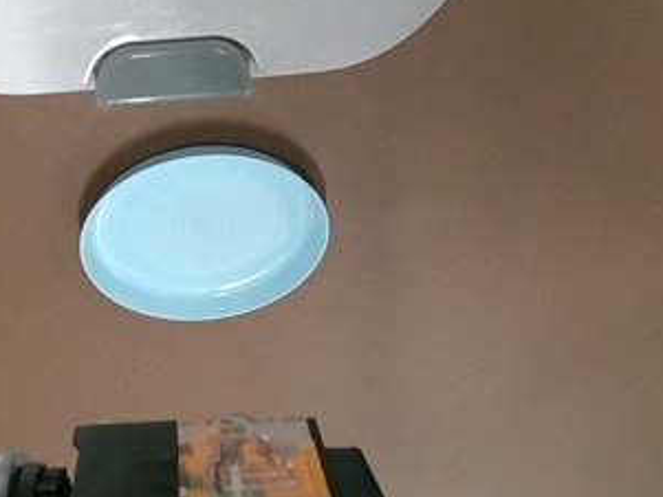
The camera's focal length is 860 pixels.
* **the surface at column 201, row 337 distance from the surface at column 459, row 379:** 286 mm
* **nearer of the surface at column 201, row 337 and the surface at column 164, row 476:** the surface at column 164, row 476
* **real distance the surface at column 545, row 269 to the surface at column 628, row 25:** 260 mm
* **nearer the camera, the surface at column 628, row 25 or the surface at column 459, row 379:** the surface at column 628, row 25
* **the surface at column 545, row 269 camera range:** 787 mm
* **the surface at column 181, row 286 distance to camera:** 687 mm
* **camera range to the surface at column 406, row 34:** 354 mm
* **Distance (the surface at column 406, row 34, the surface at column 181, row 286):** 385 mm
